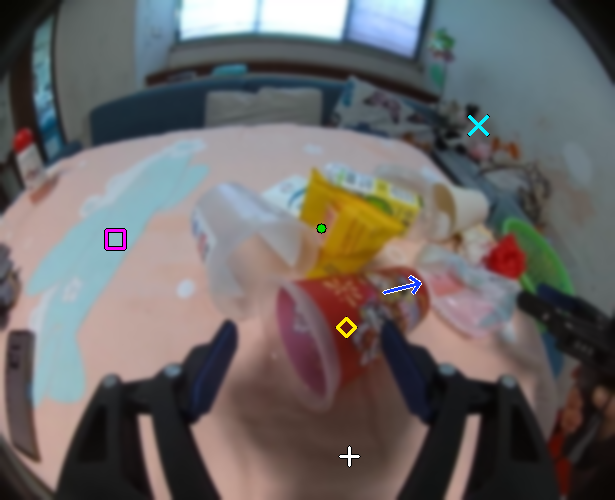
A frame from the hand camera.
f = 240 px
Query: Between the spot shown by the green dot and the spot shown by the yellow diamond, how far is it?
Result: about 8.8 centimetres
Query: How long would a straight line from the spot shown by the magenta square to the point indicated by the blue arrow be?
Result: about 34.1 centimetres
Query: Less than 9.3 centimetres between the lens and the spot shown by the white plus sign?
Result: no
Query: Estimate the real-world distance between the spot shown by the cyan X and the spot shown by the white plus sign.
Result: about 150.5 centimetres
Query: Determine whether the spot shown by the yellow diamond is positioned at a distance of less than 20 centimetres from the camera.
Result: yes
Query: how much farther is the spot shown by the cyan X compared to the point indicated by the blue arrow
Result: about 72.5 centimetres
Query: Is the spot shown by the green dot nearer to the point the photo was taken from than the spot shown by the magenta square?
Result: yes
